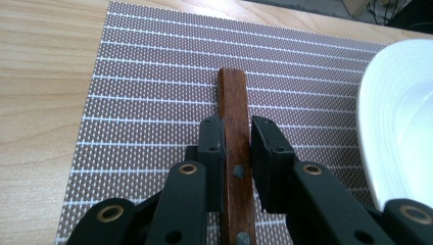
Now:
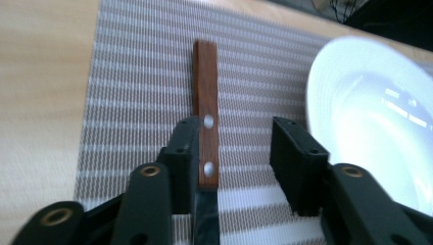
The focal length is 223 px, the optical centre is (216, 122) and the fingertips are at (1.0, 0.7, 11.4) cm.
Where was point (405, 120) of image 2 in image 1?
out of view
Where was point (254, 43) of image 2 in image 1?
[287, 60]
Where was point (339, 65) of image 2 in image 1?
[401, 78]
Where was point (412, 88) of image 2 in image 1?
out of view
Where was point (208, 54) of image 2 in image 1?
[235, 82]
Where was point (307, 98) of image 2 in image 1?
[359, 121]
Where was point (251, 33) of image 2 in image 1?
[282, 49]
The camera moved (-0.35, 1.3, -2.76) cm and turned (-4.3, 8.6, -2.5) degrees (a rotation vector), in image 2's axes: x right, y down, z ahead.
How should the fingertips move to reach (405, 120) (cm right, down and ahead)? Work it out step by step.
Same point in image 1: out of view, so can't triangulate
Estimated depth ≈ 21.0 cm
Right of the camera ≈ 18.1 cm
Down from the camera ≈ -0.2 cm
From the fingertips = (right, down, depth) - fingertips = (18.1, -0.2, 21.0) - (1.0, 0.7, 11.4) = (17.1, -0.9, 9.6) cm
Between the fingers? no
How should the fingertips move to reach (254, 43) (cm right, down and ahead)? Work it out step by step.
Same point in image 1: (287, 60)
Lens distortion: small
With the camera's turn undone = (287, 60) rotated by (4.3, -8.6, 2.5) degrees = (256, 47)
Parallax in y = 47 - 43 = 4 px, too small to triangulate
Estimated depth ≈ 19.4 cm
Right of the camera = (x - centre x) * depth / focal length = (254 - 216) * 19.4 / 223 = 3.3 cm
Down from the camera = (y - centre y) * depth / focal length = (43 - 122) * 19.4 / 223 = -6.9 cm
From the fingertips = (right, down, depth) - fingertips = (3.3, -6.9, 19.4) - (1.0, 0.7, 11.4) = (2.3, -7.6, 8.0) cm
Between the fingers? no
